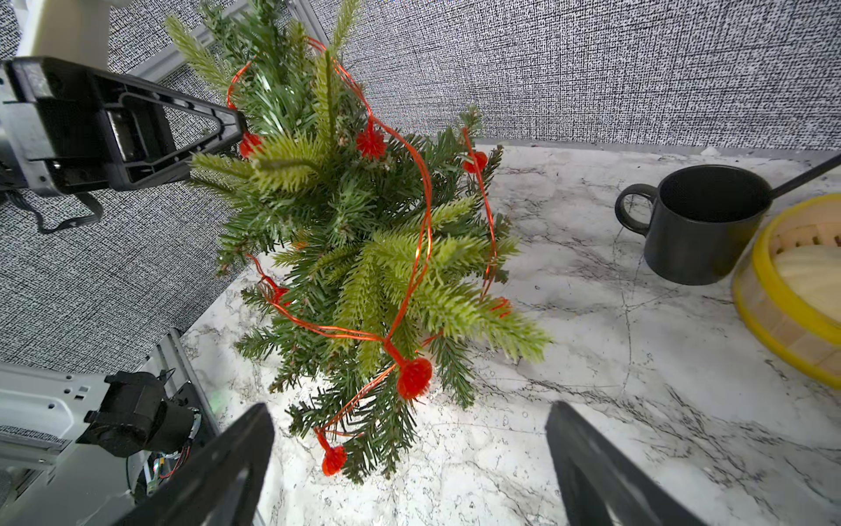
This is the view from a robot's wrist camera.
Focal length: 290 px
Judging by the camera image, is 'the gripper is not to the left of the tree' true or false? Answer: True
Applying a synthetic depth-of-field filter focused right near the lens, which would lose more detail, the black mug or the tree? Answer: The black mug
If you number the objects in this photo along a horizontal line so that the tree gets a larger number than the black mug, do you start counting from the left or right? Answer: Right
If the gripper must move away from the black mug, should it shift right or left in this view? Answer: Left
